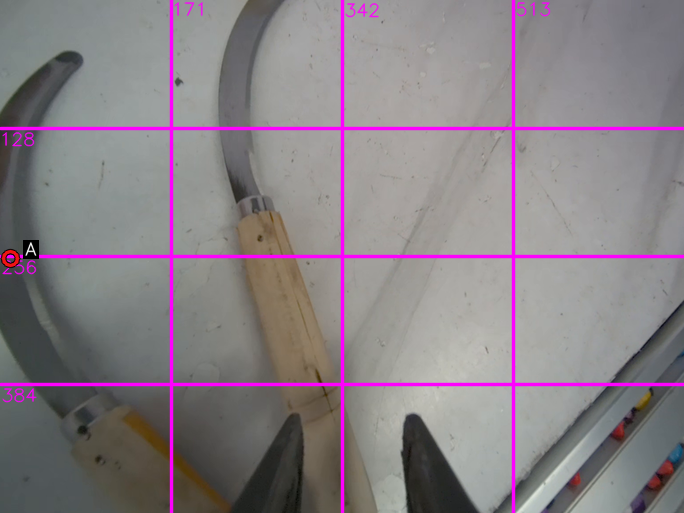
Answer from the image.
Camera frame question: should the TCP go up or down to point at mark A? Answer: up
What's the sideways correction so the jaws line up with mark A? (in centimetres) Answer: 15.2 to the left
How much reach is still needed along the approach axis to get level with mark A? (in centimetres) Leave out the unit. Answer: 5.5
